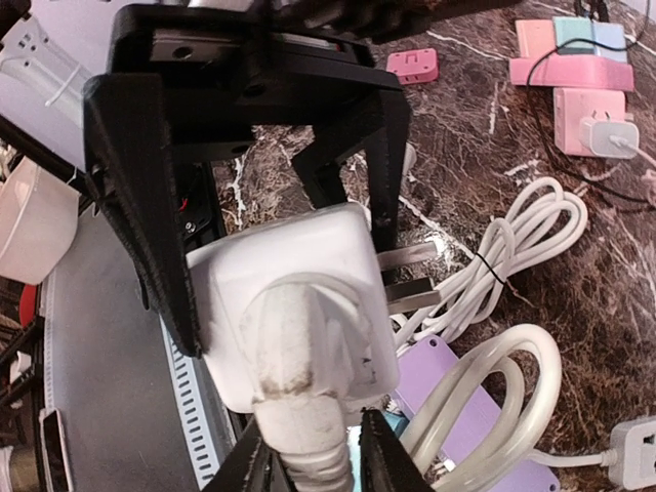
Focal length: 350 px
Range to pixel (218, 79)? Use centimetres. 10.8 cm
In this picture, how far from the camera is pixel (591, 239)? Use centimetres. 24.4 cm
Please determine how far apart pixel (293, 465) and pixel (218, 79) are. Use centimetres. 11.7 cm
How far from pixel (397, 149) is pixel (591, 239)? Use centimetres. 24.1 cm
